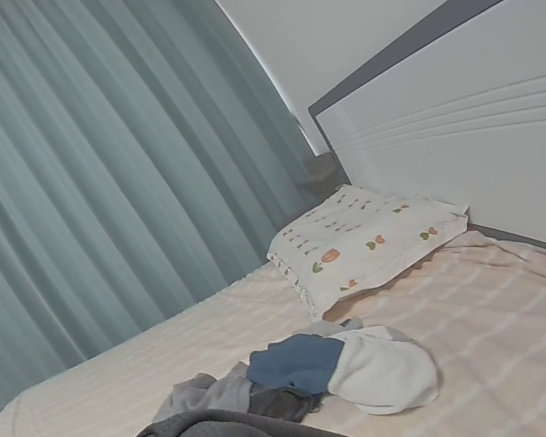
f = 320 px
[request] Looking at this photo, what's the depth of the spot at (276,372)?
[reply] Roughly 50.0 centimeters
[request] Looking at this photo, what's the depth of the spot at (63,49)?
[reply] Roughly 135.4 centimeters
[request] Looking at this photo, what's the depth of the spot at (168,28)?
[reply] Roughly 147.6 centimeters
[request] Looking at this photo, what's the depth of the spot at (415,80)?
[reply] Roughly 68.2 centimeters
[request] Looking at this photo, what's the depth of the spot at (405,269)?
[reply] Roughly 73.4 centimeters
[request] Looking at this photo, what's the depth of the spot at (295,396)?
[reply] Roughly 47.8 centimeters
